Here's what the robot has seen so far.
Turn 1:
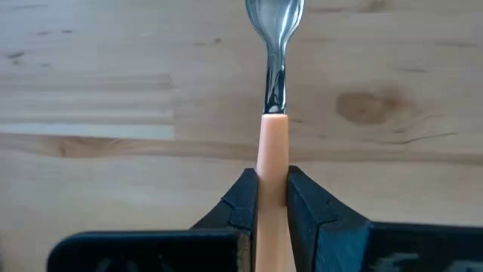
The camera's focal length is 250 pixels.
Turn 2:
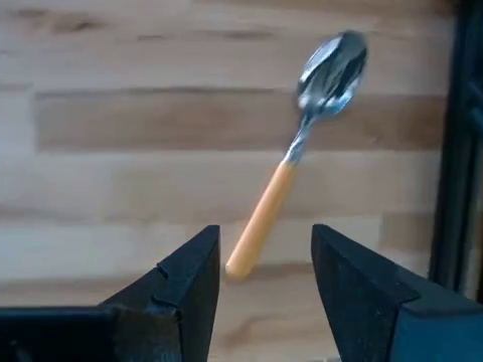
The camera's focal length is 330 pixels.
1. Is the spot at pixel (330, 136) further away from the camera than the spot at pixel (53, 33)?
yes
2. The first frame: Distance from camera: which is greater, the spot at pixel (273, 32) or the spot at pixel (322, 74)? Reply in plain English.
The more distant is the spot at pixel (322, 74).
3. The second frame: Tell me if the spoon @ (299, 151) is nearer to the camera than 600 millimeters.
yes
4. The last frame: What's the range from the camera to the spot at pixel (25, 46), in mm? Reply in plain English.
About 204 millimeters.
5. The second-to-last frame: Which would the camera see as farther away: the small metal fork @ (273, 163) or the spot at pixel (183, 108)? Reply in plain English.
The spot at pixel (183, 108) is further.
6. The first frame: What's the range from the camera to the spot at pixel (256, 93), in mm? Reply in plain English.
Looks like 137 millimeters.
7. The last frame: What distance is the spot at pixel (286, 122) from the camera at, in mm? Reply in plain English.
Roughly 245 millimeters from the viewpoint.
